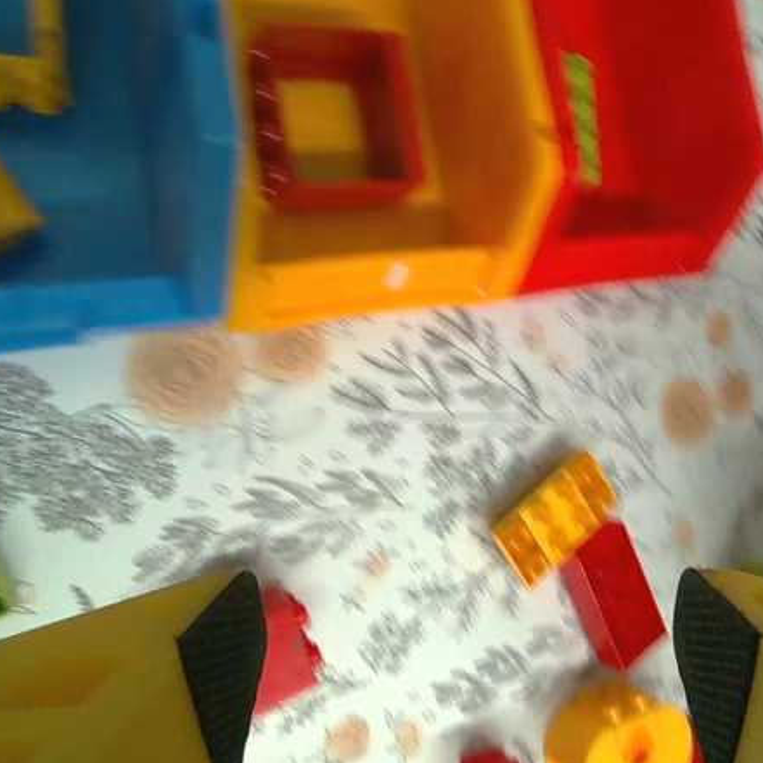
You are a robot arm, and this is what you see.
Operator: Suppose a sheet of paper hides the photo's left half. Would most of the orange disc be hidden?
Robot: no
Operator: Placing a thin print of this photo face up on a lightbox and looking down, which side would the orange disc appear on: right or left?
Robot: right
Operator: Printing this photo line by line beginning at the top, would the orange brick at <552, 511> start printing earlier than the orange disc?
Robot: yes
